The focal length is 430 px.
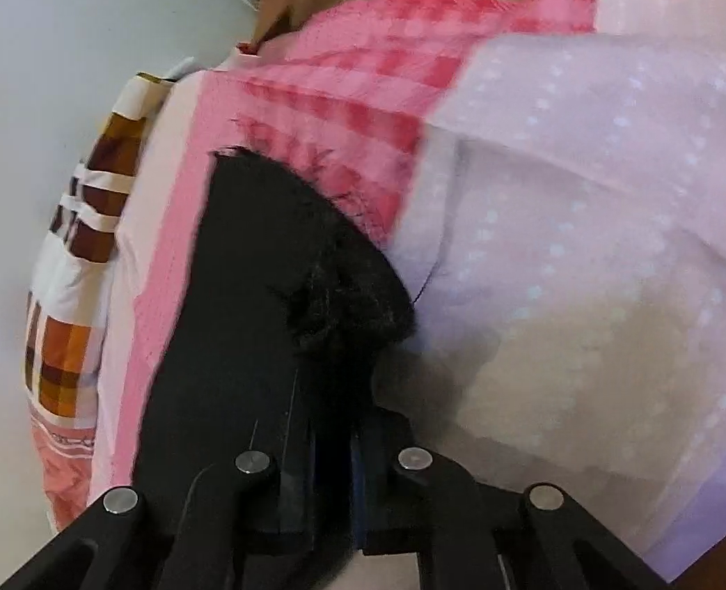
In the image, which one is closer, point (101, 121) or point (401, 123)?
point (401, 123)

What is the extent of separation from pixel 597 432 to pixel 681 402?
22 mm

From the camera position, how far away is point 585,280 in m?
0.089

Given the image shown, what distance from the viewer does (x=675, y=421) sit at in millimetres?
76

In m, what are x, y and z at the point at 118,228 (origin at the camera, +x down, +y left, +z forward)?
(-0.085, 0.326, 0.502)

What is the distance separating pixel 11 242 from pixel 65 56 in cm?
32.1

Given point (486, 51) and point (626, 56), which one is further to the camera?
point (486, 51)

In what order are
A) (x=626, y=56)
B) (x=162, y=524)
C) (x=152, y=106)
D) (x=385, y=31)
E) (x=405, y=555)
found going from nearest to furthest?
(x=162, y=524), (x=626, y=56), (x=405, y=555), (x=385, y=31), (x=152, y=106)

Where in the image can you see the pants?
(261, 268)

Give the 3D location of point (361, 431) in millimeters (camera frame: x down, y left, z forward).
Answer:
(31, 0, 94)

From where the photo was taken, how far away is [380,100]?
13.7cm

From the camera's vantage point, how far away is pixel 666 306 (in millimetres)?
77

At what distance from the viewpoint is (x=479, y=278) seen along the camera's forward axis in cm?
10.9

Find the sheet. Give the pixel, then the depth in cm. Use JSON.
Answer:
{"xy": [644, 211], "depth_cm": 8.0}

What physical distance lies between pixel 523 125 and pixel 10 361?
88.9 cm

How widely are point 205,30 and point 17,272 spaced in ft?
1.708

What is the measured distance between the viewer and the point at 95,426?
591 millimetres

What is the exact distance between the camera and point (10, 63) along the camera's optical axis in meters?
0.410

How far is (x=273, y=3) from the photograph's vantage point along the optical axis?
330mm
